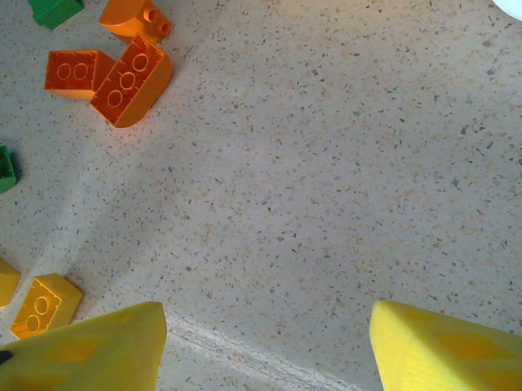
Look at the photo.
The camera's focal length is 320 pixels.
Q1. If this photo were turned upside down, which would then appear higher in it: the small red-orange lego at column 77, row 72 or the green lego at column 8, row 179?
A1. the green lego

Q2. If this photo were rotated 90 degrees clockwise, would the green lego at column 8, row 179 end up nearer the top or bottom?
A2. top

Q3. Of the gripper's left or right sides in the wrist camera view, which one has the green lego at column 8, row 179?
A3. left

